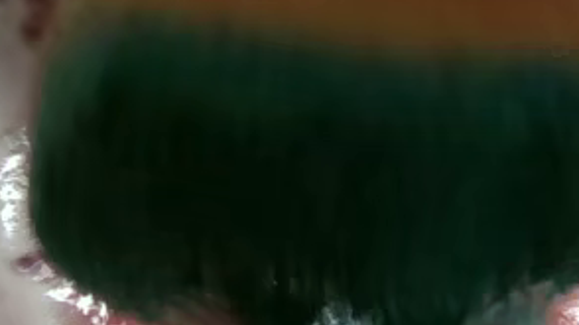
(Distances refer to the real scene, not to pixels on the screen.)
The distance separating the spot at (426, 314) and the spot at (544, 10) is roughly 4cm.
The vector from the spot at (499, 138) to the spot at (304, 58) has a length of 2cm.
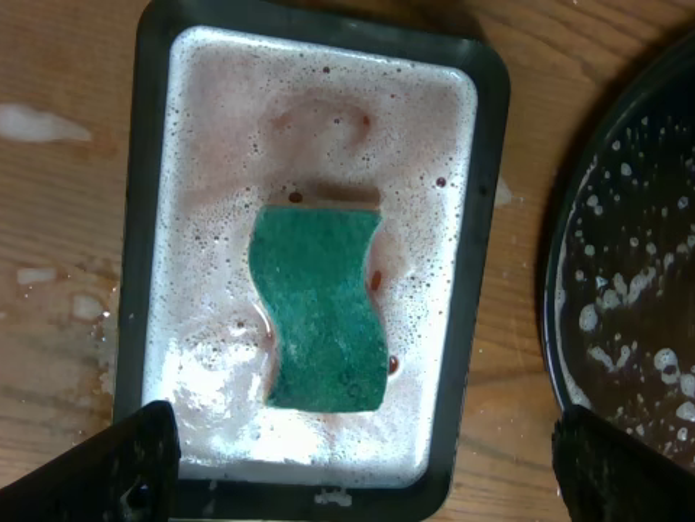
The distance separating the spot at (0, 163) and the spot at (225, 35) is roughly 14cm.
The vector from the spot at (194, 196) to the spot at (371, 38) has a length of 13cm.
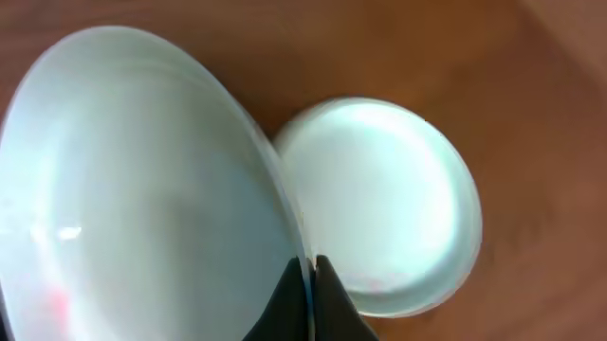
The distance separating the spot at (357, 175) and the spot at (581, 204) is roughly 26cm.
The vector from the spot at (440, 80) to the spot at (64, 199) has a length of 39cm.
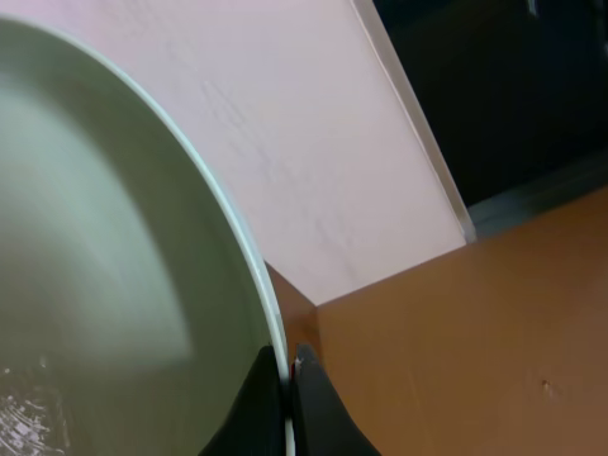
The distance separating the spot at (251, 143) and the spot at (361, 124) is roughly 18cm.
The vector from the spot at (584, 345) to the spot at (113, 394) has a length of 71cm.
